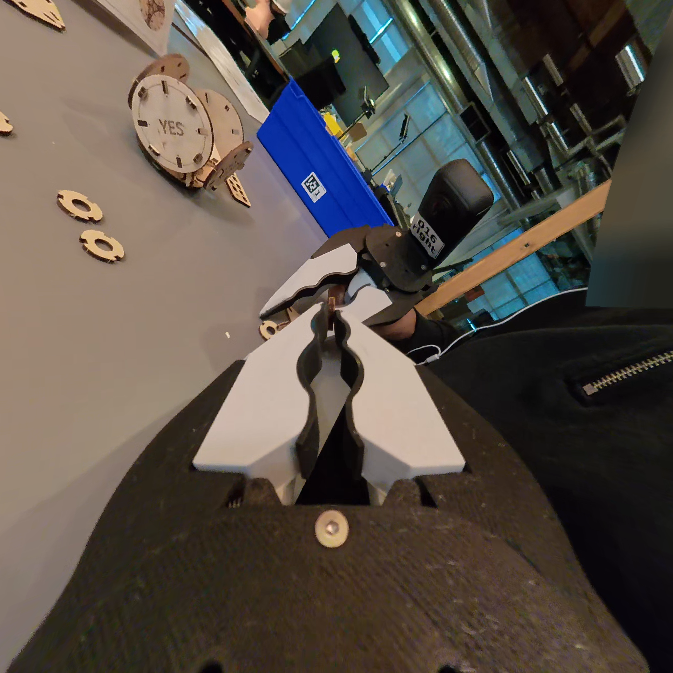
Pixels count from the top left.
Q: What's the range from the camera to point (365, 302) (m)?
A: 0.236
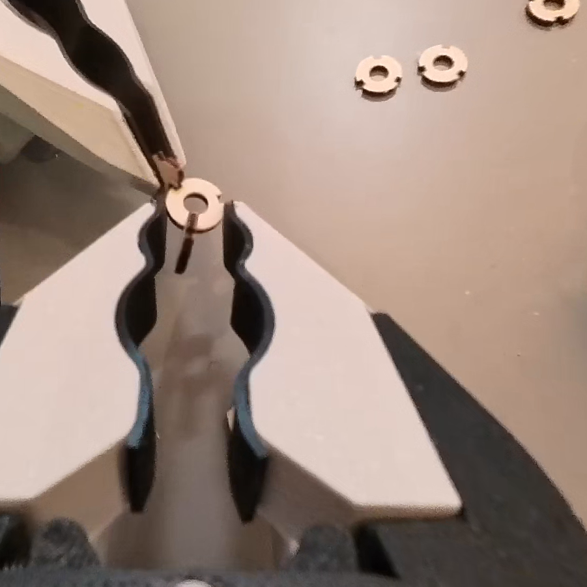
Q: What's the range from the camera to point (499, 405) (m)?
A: 0.179
